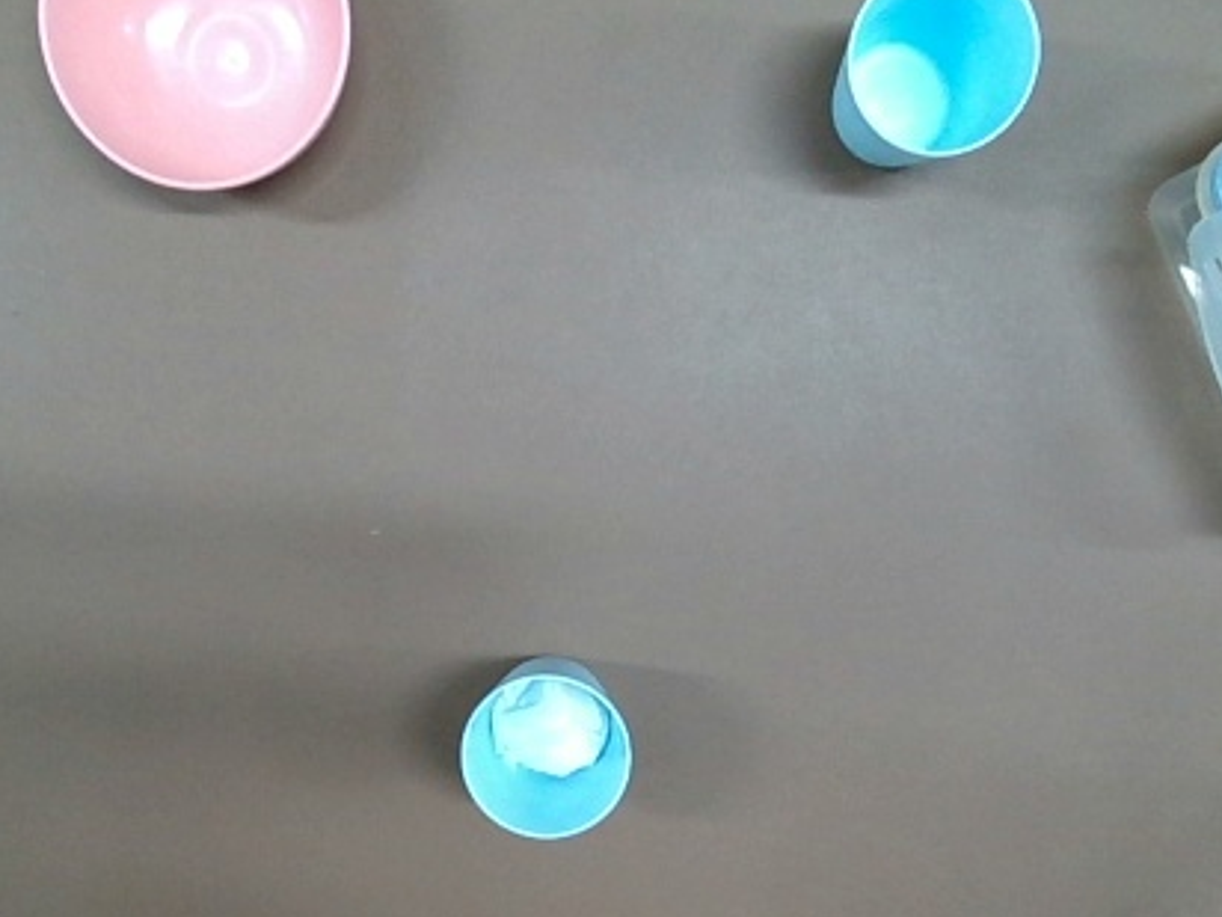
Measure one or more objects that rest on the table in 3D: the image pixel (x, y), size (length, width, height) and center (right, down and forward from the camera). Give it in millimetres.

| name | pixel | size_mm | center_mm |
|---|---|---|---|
| blue plastic cup | [547, 755] | [75, 75, 56] | [-31, 142, 548] |

